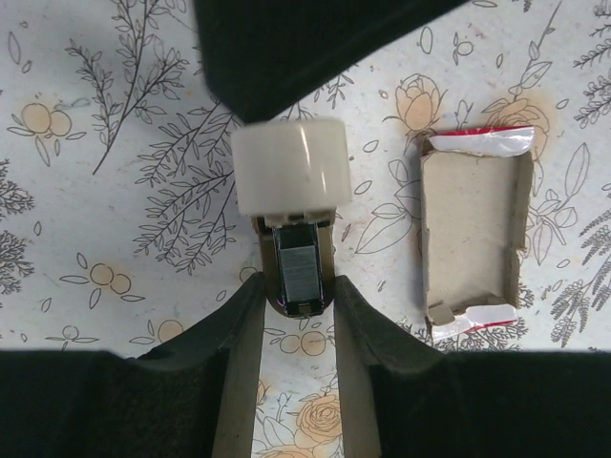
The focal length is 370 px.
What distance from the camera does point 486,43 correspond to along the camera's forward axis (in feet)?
0.42

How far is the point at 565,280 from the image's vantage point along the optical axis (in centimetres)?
15.8

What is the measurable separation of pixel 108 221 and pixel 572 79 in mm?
179

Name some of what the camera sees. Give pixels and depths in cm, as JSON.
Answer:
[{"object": "small tan holder", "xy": [297, 250], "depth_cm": 13.1}, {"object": "open cardboard tray", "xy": [473, 230], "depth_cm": 14.8}, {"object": "white sleeve", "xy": [291, 176], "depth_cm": 10.4}]

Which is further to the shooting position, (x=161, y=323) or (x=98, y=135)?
(x=161, y=323)

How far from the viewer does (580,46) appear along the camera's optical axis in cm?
12.9

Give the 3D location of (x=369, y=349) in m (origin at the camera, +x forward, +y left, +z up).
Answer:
(0.075, -0.013, -0.023)

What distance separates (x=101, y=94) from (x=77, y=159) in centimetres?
2.5

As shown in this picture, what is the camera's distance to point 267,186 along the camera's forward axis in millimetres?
106

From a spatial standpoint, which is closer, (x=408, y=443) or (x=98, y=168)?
(x=408, y=443)

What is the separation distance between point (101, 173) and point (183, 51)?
0.173 ft

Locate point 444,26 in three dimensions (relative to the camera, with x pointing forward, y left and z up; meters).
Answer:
(0.125, -0.046, 0.071)

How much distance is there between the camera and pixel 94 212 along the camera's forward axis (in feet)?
0.46

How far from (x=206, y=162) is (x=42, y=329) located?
10.1cm

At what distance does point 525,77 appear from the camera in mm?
131

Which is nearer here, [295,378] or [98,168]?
[98,168]

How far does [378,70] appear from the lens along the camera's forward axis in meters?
0.13

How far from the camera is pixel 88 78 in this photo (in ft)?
0.41
